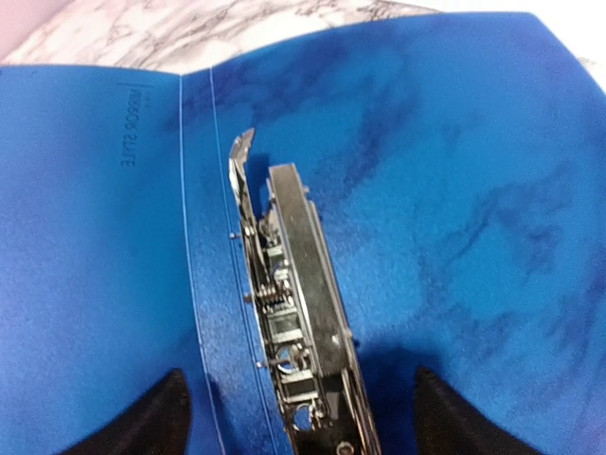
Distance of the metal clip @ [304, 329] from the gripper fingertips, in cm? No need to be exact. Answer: Close to 2 cm.
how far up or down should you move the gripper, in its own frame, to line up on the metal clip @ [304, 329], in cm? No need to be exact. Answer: It's 2 cm up.
